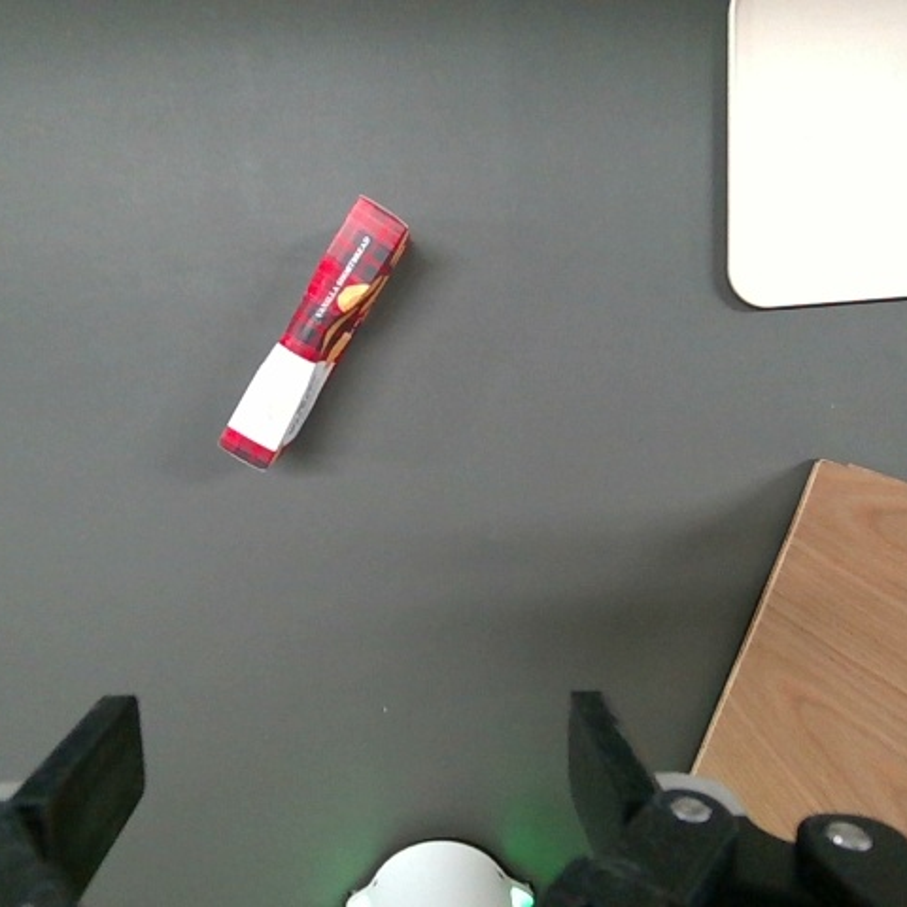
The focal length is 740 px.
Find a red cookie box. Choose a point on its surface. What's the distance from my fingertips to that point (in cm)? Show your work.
Where the fingertips would meet: at (349, 698), depth ≈ 16.3 cm
Red cookie box: at (316, 333), depth ≈ 52.5 cm
Forward = object depth - fingertip depth = 52.5 - 16.3 = 36.2 cm
Right of the fingertips ≈ -5.0 cm
Down from the fingertips ≈ -14.5 cm
Total distance = √(forward² + right² + down²) = √(36.2² + (-5.0)² + (-14.5)²) = 39.3 cm
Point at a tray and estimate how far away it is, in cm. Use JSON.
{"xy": [851, 171], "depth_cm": 60.3}
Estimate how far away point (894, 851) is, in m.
0.092
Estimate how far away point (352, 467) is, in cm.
65.1
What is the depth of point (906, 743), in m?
0.486
